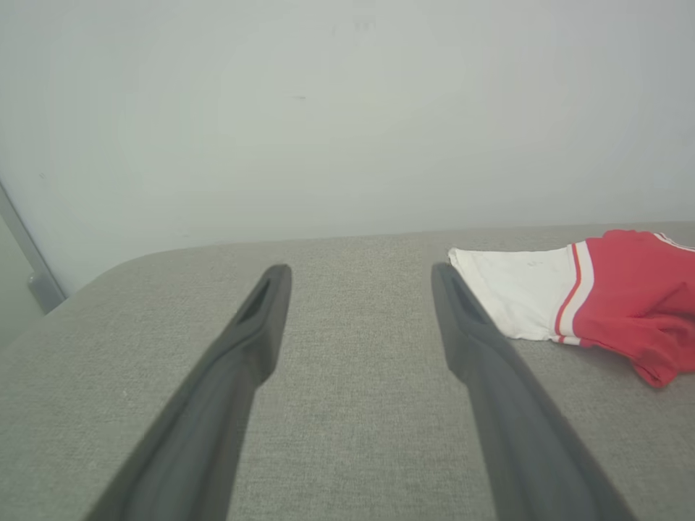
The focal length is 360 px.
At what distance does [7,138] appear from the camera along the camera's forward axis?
65.0cm

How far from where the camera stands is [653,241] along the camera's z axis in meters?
0.312

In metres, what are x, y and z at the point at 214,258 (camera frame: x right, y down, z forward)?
(-0.169, -0.003, 0.462)

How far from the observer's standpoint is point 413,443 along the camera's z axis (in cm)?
20.6

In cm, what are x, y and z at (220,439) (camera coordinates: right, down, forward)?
(-2.3, 3.2, 6.5)

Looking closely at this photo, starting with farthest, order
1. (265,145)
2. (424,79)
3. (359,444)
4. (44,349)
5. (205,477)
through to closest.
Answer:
(265,145) > (424,79) > (44,349) > (359,444) > (205,477)

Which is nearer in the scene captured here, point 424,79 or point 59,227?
point 424,79

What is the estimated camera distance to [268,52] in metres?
0.536

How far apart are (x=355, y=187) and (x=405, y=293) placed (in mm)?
345

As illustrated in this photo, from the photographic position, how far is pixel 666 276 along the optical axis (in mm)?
244

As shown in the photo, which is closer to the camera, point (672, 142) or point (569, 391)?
point (569, 391)

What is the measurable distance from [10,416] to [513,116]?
2.247 feet

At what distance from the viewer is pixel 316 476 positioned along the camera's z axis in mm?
200

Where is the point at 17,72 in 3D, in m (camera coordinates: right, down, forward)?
(-0.554, -0.314, 0.587)

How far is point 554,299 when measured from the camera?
0.945 ft

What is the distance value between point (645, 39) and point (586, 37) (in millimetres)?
91

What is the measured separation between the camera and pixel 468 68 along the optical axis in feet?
1.689

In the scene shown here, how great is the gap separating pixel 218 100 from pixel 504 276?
0.521 meters

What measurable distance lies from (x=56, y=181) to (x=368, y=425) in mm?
776

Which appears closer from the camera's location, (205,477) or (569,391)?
(205,477)

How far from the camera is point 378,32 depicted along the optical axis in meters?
0.505

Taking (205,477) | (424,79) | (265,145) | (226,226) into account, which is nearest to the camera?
(205,477)

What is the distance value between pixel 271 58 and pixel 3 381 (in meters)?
0.508
